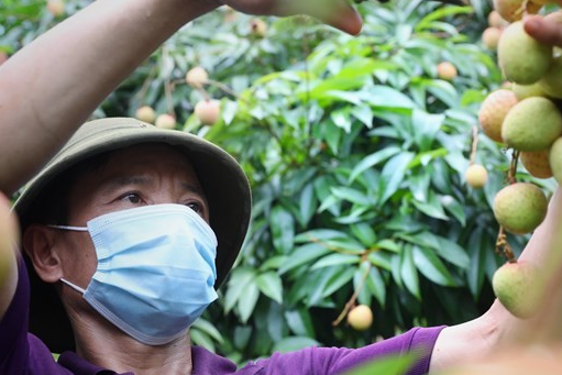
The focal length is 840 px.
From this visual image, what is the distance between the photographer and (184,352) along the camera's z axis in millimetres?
1561

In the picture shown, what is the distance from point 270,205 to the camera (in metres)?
2.28

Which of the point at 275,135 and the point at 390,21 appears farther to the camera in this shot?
the point at 390,21

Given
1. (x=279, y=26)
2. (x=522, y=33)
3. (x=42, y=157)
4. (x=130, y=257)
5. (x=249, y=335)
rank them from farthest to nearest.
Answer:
(x=279, y=26) → (x=249, y=335) → (x=130, y=257) → (x=42, y=157) → (x=522, y=33)

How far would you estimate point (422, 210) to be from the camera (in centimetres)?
203

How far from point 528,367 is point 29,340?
46.4 inches

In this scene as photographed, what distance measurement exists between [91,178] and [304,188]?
2.66 feet

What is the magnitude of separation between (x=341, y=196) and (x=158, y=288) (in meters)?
0.76

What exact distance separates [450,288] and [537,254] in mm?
1088

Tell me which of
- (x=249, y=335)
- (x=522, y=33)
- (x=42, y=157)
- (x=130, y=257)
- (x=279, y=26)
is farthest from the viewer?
(x=279, y=26)

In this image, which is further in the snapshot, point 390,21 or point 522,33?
point 390,21

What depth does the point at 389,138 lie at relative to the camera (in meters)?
2.32

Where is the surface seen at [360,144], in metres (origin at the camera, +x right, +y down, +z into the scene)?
(0.22, -0.12, 2.35)

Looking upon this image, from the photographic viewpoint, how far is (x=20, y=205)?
57.6 inches

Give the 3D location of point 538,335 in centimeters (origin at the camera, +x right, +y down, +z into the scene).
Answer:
(10, 6, 33)

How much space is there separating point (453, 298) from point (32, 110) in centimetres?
140

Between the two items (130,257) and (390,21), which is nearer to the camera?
(130,257)

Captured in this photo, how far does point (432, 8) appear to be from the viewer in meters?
2.96

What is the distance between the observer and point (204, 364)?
154 cm

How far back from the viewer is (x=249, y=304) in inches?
79.2

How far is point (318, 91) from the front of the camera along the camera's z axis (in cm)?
223

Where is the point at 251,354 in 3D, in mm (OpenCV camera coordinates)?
(-77, 436, 2185)

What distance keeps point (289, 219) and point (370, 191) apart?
229 mm
